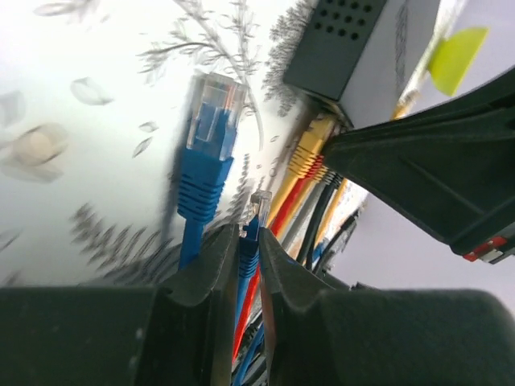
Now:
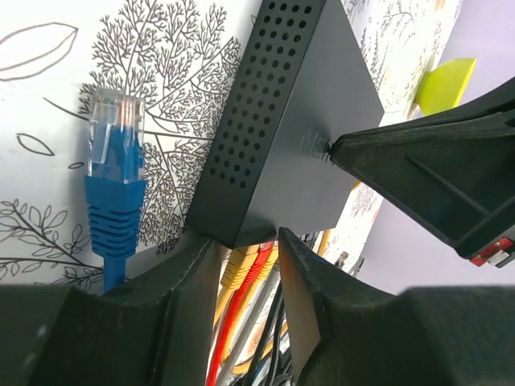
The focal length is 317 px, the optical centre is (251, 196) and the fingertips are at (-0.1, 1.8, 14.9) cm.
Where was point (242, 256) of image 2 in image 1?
[315, 140]
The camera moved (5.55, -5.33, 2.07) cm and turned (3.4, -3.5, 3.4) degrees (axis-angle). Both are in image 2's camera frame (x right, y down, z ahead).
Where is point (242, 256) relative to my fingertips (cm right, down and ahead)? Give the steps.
Same point in image 1: (315, 140)
Lens distortion: small
Without the rotation = (315, 140) rotated by (-3.4, 3.5, -3.4) degrees = (332, 154)
Shift in y = 154 - 256 = -102 px
Pixels from centre = 154 - 196 = -42 px
Depth = (focal length * move down - pixels from centre * move ahead) / shift = (317 * (-5.33) - (-42) * 2.07) / (-102) = (-1689.61 - (-86.94)) / (-102) = -1602.67 / (-102) = 15.7 cm
Right of the camera = (x - centre x) * depth / focal length = (242 - 251) * 15.7 / 317 = -0.4 cm
Down from the camera = (y - centre y) * depth / focal length = (256 - 196) * 15.7 / 317 = 3.0 cm
From the fingertips = (right, down, depth) - fingertips = (-0.4, 3.0, 15.7) - (-0.1, 1.8, 14.9) = (-0.3, 1.2, 0.8) cm
Is that point where the fingertips would close? maybe
